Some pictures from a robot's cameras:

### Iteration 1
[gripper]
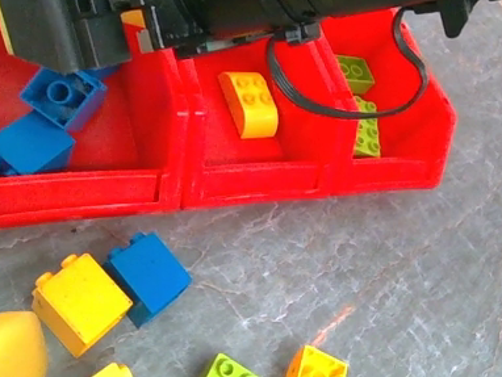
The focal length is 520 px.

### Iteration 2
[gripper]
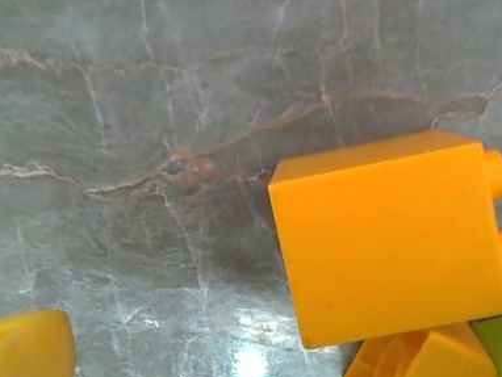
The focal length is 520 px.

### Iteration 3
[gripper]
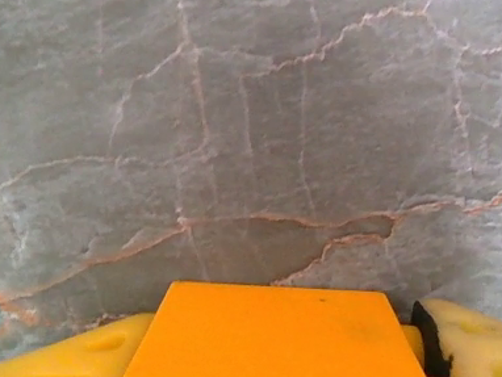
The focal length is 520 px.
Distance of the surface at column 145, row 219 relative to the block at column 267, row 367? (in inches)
1.5 inches

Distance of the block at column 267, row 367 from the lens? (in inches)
2.7 inches

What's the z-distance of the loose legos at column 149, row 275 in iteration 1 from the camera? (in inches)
12.0 inches

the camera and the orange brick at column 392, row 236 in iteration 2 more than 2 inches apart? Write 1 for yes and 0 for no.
1

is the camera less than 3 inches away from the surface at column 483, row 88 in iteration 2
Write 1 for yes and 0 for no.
0

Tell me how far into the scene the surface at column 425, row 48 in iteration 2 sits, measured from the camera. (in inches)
4.5 inches

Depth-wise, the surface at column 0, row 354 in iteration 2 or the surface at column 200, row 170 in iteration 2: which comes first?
the surface at column 0, row 354 in iteration 2

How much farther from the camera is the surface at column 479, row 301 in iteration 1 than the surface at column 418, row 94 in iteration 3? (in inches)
14.1 inches

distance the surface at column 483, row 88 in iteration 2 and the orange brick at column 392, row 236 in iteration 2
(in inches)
1.9 inches

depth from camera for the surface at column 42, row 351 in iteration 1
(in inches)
4.1 inches

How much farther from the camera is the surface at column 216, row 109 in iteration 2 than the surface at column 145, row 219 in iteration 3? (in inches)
1.1 inches

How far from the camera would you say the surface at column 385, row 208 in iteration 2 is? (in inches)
3.6 inches

